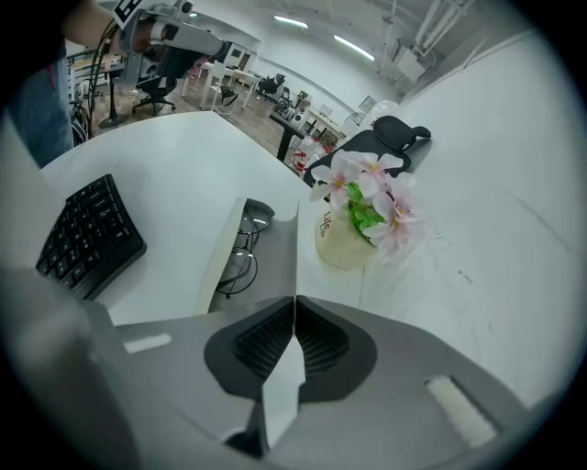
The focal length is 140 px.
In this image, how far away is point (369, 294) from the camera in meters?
0.224

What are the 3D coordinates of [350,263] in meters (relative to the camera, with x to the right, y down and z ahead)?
(0.099, 0.060, 0.229)

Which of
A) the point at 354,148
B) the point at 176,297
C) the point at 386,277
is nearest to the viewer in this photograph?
the point at 176,297

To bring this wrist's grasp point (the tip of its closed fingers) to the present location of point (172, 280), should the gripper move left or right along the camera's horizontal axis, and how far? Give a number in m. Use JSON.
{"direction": "left", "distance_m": 0.115}

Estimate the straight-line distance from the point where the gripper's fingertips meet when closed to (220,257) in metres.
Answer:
0.080

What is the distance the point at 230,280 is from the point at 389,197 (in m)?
0.188

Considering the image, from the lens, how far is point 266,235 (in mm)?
197

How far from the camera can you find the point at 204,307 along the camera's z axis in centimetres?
10.4

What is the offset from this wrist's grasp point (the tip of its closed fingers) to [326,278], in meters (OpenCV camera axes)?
(0.059, 0.027, 0.110)

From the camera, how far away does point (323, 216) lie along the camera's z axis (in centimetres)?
25.9

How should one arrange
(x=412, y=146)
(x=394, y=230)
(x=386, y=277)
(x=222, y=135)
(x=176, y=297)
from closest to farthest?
(x=176, y=297) < (x=394, y=230) < (x=386, y=277) < (x=222, y=135) < (x=412, y=146)

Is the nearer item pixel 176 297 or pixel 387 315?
pixel 176 297

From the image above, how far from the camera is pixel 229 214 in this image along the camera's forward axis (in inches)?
7.19

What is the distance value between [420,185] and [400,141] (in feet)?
0.817

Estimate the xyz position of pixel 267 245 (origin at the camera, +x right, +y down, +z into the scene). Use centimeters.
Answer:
(-3.7, 2.2, 18.9)

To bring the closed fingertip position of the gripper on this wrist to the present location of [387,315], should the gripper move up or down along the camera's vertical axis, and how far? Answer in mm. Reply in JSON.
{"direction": "down", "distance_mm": 74}

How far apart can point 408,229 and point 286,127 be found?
861mm

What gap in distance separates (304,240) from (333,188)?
0.108 m

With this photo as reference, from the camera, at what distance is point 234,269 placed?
14.4 centimetres

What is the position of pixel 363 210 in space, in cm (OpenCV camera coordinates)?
(8.1, -2.3, 15.1)

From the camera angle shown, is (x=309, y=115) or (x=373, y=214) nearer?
(x=373, y=214)

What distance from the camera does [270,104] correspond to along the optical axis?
3729 millimetres

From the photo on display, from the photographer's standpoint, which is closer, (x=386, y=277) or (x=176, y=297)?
(x=176, y=297)

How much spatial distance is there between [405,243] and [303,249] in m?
0.146

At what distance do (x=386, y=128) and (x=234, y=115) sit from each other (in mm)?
2794

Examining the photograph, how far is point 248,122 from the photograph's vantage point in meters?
2.172

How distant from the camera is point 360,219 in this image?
0.158 metres
